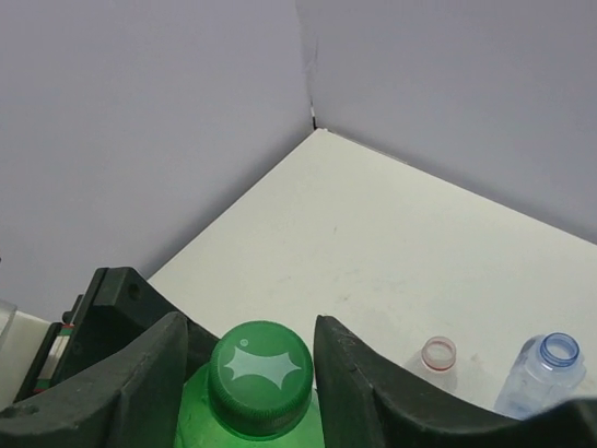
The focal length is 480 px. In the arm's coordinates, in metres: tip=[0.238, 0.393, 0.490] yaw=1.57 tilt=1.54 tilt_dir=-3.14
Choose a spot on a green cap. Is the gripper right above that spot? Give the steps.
Green cap: at (262, 374)
Going straight down, the gripper lands: below the picture
Error right in the picture ≈ 0.005 m
Error up in the picture ≈ -0.019 m (as if seen from straight overhead; perspective puts the point's pixel above the landing spot)
Picture right, in the arm's axes = (cos(yaw), sin(yaw)) = (cos(1.57), sin(1.57)) = (0.001, 1.000)
Picture up, in the arm's axes = (-sin(yaw), cos(yaw)) = (-1.000, 0.001)
Move = error right × picture right + error up × picture up = 0.005 × (0.001, 1.000) + (-0.019) × (-1.000, 0.001) = (0.019, 0.005) m
Goal = tip + move = (0.238, 0.393) + (0.019, 0.005) = (0.257, 0.398) m
Length of the move = √(0.019² + 0.005²) = 0.01965 m
Lined up (within 0.02 m)? 0.01965 < 0.02, so yes
